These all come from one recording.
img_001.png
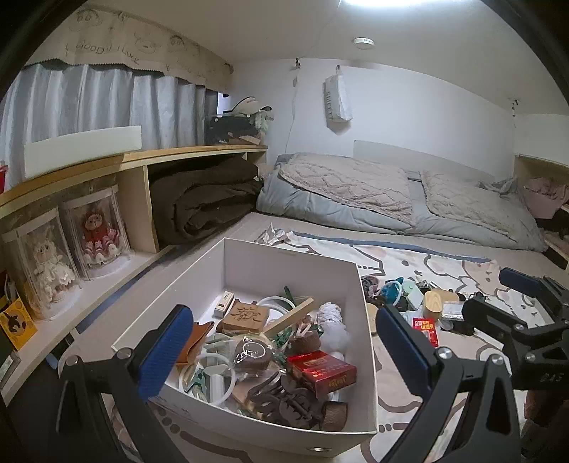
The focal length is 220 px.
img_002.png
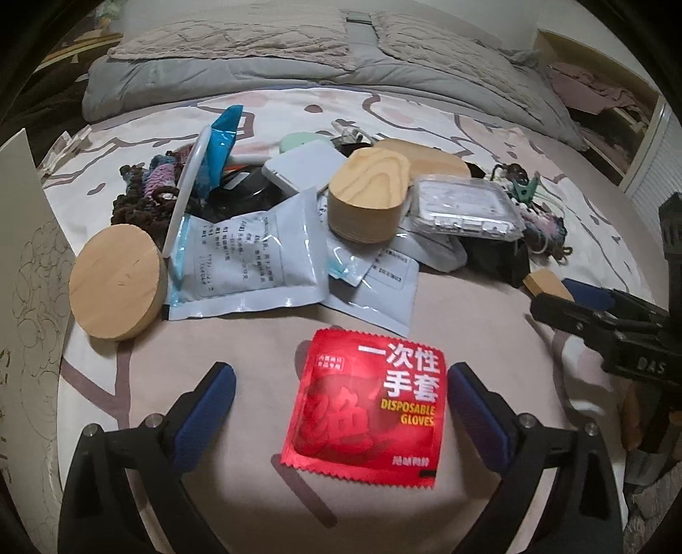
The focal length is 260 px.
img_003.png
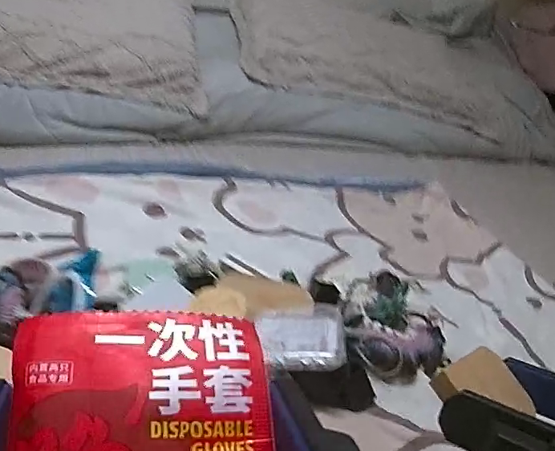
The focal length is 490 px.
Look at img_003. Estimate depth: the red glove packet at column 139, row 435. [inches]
3.9 inches

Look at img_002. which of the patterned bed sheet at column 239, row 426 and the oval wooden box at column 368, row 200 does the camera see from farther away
The oval wooden box

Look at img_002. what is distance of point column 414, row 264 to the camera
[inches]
6.0 inches

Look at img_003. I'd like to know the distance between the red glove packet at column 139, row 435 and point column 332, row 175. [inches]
31.4 inches

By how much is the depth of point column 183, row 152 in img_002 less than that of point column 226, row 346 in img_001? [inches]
3.5 inches

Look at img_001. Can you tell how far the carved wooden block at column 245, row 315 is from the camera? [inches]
13.8 inches

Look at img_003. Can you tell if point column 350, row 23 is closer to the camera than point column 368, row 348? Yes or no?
No

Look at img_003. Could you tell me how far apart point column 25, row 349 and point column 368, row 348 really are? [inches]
12.7 inches

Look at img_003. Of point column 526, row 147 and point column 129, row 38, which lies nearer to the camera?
Point column 129, row 38

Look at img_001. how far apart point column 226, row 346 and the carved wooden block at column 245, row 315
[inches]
3.5 inches

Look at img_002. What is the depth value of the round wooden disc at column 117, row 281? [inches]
4.0 inches

